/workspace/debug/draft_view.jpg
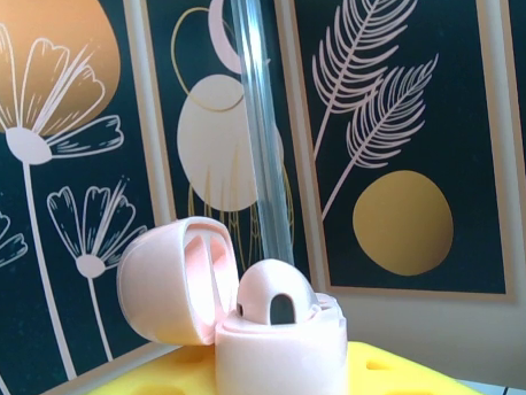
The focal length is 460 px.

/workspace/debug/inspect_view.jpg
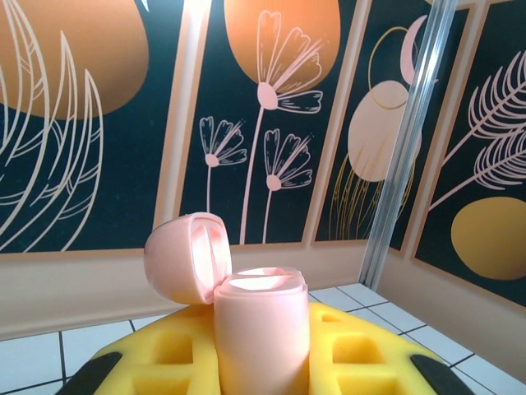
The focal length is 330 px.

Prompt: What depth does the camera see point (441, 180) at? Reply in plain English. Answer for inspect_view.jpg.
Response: Seen from the camera, point (441, 180) lies at a depth of 79.3 cm.

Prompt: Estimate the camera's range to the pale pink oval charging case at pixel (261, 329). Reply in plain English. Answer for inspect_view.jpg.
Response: Along the camera's viewing axis, the pale pink oval charging case at pixel (261, 329) is 6.1 cm out.

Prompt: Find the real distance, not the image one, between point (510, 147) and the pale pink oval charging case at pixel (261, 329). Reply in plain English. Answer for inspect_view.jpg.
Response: A straight line from point (510, 147) to the pale pink oval charging case at pixel (261, 329) would be 82.0 cm long.

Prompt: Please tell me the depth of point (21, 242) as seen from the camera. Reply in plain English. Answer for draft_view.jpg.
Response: The camera is separated from point (21, 242) by 54.6 cm.

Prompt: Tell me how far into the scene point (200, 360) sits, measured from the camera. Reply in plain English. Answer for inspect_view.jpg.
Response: Along the camera's viewing axis, point (200, 360) is 6.1 cm out.

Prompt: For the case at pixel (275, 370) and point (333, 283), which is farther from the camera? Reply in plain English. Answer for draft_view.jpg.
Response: As for the case at pixel (275, 370) and point (333, 283), the farther away is point (333, 283).

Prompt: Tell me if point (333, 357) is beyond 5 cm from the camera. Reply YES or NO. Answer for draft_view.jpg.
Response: YES

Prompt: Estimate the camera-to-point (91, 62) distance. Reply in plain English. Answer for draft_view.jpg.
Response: The camera is separated from point (91, 62) by 63.4 cm.

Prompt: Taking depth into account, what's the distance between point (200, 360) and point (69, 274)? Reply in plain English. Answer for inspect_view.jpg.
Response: The segment joining point (200, 360) and point (69, 274) has a length of 53.4 cm.

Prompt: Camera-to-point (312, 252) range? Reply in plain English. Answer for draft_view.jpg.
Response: The estimated depth of point (312, 252) from the camera is 88.1 cm.

